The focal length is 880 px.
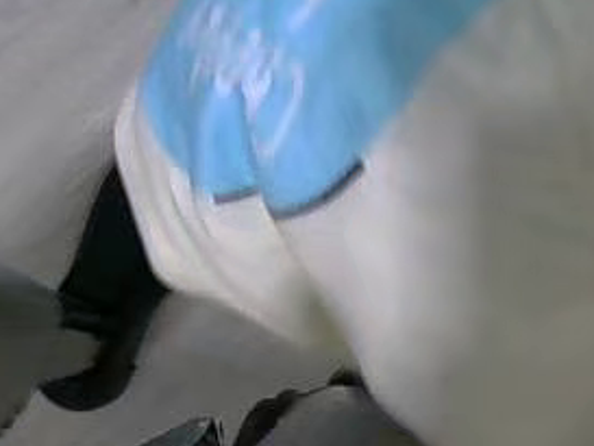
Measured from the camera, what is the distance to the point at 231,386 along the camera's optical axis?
59.3cm

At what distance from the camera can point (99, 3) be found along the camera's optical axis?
0.596 metres

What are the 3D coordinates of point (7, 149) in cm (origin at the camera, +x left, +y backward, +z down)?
(18.4, -60.7, -4.5)

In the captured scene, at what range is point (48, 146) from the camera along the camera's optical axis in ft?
1.979

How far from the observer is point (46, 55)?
602mm

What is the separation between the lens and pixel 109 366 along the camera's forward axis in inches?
22.94

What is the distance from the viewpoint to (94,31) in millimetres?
597

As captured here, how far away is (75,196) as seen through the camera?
602mm

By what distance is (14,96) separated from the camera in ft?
1.986

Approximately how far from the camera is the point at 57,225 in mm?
605
